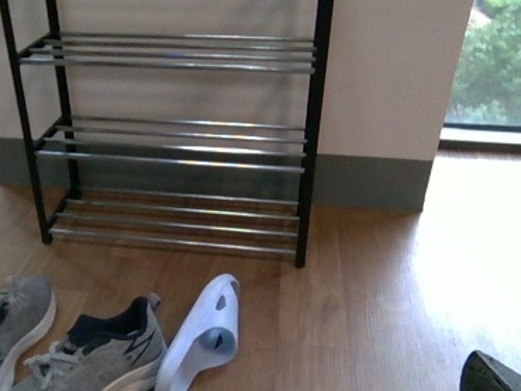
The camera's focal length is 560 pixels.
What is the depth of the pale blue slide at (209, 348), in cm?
80.1
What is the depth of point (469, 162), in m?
1.390
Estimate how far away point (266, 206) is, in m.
1.190
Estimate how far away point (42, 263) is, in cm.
105.3
